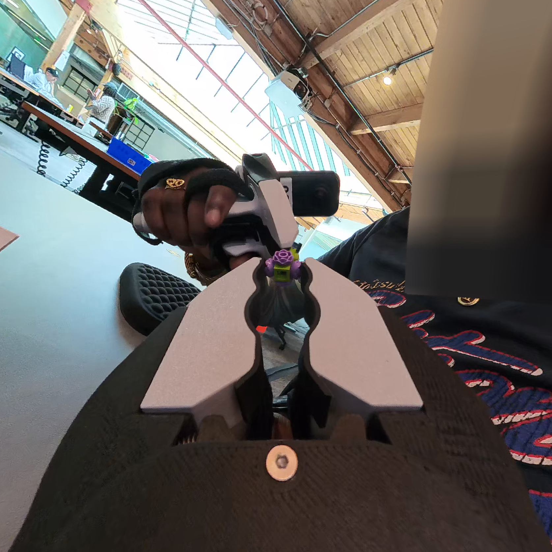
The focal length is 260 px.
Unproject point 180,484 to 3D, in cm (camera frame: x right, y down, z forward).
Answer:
(-1.7, 3.7, 4.7)

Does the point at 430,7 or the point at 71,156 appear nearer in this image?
the point at 430,7

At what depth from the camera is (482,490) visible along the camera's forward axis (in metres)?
0.047

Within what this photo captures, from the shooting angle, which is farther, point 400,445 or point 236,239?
point 236,239

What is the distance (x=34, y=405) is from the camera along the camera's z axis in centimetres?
14.8

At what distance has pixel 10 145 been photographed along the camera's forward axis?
11.310ft

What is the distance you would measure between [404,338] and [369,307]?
16mm

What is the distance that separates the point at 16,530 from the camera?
0.103 m

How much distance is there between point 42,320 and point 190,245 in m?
0.124

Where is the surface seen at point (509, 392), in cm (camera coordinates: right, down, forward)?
(16.8, 8.4, 18.2)

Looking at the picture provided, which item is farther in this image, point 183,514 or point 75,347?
point 75,347

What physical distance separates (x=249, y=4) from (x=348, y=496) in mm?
4745

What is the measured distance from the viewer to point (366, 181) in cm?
470.6

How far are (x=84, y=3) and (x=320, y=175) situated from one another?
7.350 meters

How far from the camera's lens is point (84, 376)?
183 mm

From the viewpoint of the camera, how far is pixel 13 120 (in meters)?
4.461

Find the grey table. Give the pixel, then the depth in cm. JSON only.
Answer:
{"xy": [37, 323], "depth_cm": 20.1}

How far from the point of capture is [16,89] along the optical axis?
337.4 centimetres
